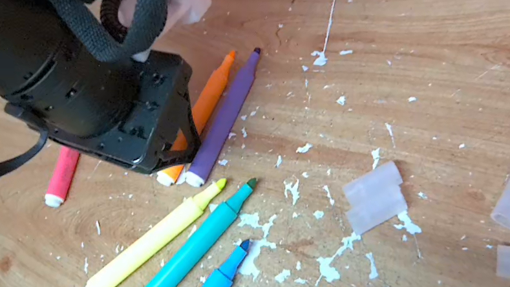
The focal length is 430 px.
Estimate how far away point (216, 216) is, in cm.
30.3
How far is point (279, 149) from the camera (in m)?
0.325
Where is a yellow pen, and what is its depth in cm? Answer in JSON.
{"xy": [190, 209], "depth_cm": 31.6}
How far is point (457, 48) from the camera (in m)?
0.310
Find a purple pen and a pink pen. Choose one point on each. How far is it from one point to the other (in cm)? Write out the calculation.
Purple pen: at (238, 90), depth ~ 35.8 cm
Pink pen: at (65, 169), depth ~ 39.0 cm
Difference in the image plane ~ 16.9 cm
Depth difference = 39.0 - 35.8 = 3.2 cm
Distance = sqrt(difference in the image plane**2 + depth difference**2) = sqrt(16.9**2 + 3.2**2) = 17.2 cm
